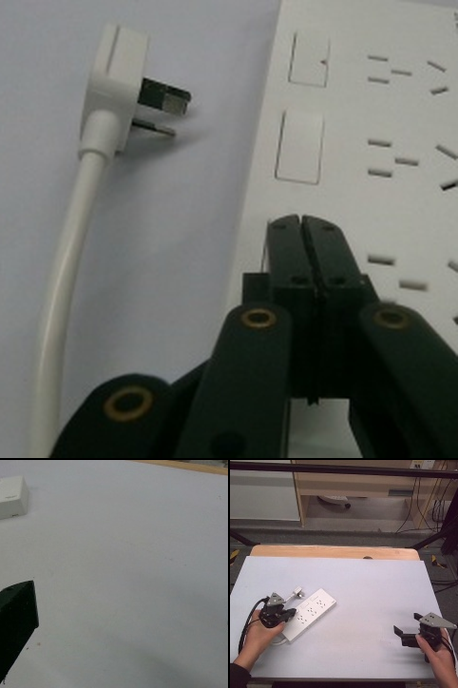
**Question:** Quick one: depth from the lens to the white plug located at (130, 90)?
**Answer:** 139 mm

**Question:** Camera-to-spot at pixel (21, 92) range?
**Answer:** 181 mm

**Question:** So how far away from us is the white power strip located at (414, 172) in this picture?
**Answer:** 132 mm

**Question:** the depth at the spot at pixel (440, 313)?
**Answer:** 109 mm

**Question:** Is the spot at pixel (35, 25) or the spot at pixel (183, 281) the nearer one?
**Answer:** the spot at pixel (183, 281)

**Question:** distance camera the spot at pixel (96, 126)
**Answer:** 138 mm

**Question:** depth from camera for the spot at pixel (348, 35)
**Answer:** 164 mm

